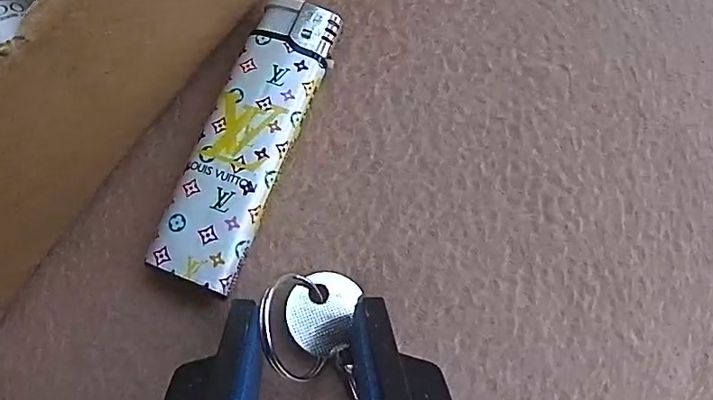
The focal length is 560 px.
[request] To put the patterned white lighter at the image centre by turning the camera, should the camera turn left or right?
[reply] Left.
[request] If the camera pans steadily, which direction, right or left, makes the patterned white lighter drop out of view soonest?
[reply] Right.
